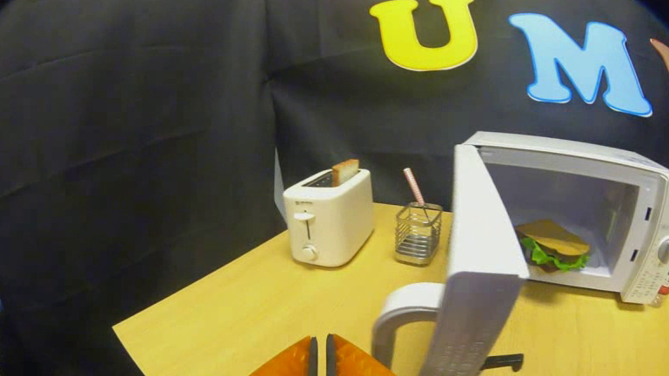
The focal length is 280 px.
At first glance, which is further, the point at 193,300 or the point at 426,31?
the point at 426,31

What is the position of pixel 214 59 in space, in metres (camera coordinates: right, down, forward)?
(-0.369, -0.487, 0.768)

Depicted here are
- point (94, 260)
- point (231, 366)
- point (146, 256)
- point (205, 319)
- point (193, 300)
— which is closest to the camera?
point (231, 366)

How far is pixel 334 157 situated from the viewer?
95.1 cm

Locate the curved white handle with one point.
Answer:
(398, 315)

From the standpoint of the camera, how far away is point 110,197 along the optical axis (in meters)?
0.570

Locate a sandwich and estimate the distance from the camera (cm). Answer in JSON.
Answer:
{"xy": [551, 245], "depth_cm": 33.1}

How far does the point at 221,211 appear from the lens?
33.63 inches

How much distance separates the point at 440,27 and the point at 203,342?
965mm

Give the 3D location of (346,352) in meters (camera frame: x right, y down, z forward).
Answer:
(0.006, 0.087, 0.111)

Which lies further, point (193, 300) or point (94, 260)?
point (94, 260)

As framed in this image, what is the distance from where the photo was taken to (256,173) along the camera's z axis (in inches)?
37.64

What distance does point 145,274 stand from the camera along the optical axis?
0.644 m

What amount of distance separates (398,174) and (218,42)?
76.0cm

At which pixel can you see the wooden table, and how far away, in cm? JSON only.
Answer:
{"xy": [247, 312], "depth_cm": 39.7}

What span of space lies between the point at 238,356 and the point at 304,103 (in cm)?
88.5

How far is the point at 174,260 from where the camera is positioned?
721 mm

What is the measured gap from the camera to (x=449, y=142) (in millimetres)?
721

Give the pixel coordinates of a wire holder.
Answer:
(418, 234)

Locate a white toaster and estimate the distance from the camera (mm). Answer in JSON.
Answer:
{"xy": [328, 217], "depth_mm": 477}

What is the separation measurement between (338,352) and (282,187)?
102.4 centimetres

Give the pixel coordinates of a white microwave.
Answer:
(638, 208)

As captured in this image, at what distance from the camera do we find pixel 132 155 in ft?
2.017
